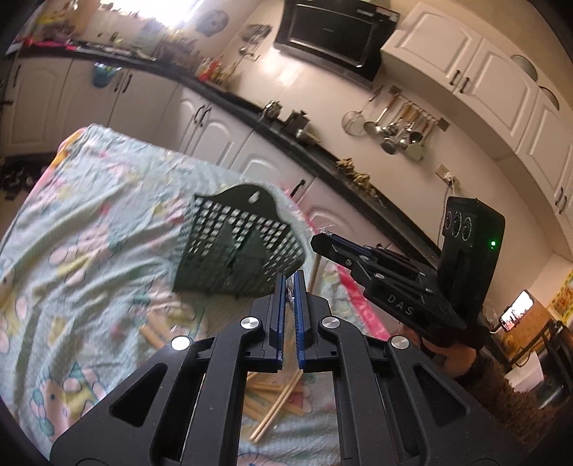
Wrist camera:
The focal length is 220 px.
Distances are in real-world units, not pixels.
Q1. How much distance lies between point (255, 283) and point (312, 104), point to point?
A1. I'd say 55.2 in.

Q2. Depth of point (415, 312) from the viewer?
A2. The depth is 4.5 in.

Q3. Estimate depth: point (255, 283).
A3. It's roughly 13.1 in from the lens.

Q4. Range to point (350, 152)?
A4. I'd estimate 51.1 in.

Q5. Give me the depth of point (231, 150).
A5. Roughly 40.8 in.

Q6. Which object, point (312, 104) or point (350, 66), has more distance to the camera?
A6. Point (312, 104) lies farther out.

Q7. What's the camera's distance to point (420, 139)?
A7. I'd estimate 41.0 in.

